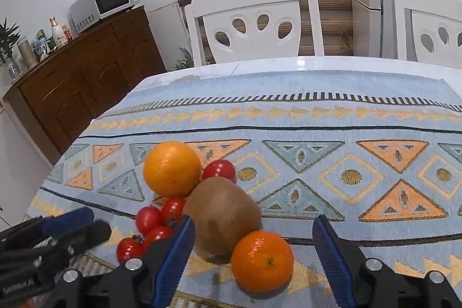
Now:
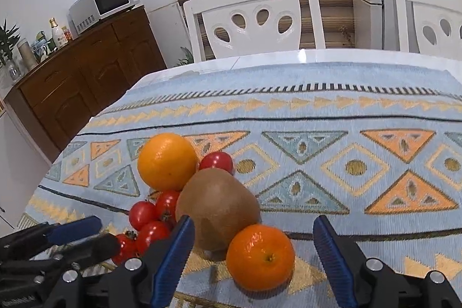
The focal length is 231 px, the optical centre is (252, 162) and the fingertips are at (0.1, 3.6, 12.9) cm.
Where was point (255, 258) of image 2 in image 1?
[258, 262]
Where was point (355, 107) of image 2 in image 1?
[352, 118]
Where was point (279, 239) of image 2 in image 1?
[280, 244]
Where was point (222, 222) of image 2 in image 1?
[226, 229]
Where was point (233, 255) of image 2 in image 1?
[237, 259]
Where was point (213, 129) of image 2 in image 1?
[215, 136]
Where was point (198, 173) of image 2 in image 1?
[203, 181]
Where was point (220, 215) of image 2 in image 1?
[224, 222]
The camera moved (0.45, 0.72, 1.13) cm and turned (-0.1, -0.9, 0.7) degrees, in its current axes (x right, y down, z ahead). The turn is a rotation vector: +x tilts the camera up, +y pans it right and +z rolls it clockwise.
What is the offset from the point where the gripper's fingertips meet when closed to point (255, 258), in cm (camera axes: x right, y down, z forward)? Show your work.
In image 1: (258, 262)
Lens distortion: small
Corrected for the turn = (258, 262) rotated by (0.1, 0.9, -0.7) degrees = (263, 261)
Disparity in x = 263 − 255 = 8 px, too small to triangulate
Estimated depth ≈ 12.2 cm
Right of the camera ≈ 0.2 cm
Down from the camera ≈ 5.4 cm
From the fingertips = (right, down, depth) − fingertips = (0.2, 5.4, 12.2) − (0.1, 3.6, 12.9) = (0.1, 1.8, -0.7) cm
Between the fingers? maybe
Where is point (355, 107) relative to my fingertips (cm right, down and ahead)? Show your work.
In image 1: (352, 118)
Lens distortion: too large to triangulate
Estimated depth ≈ 23.5 cm
Right of the camera ≈ 11.5 cm
Down from the camera ≈ -6.0 cm
From the fingertips = (right, down, depth) − fingertips = (11.5, -6.0, 23.5) − (0.1, 3.6, 12.9) = (11.4, -9.6, 10.6) cm
Between the fingers? no
